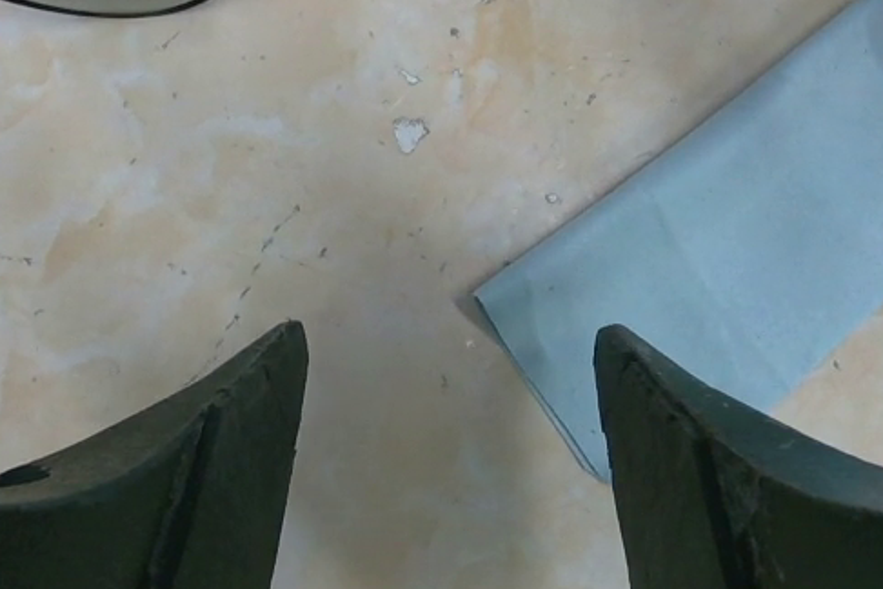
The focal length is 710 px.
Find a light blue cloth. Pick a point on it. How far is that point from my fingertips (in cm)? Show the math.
Where the fingertips would meet: at (451, 344), depth ≈ 14.9 cm
Light blue cloth: at (762, 237), depth ≈ 18.3 cm
Forward = object depth − fingertip depth = 18.3 − 14.9 = 3.4 cm
Right of the fingertips ≈ 8.1 cm
Down from the fingertips ≈ -2.3 cm
Distance = √(forward² + right² + down²) = √(3.4² + 8.1² + (-2.3)²) = 9.1 cm
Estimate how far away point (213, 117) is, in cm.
16.9
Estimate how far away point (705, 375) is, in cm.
17.6
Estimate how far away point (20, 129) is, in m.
0.16
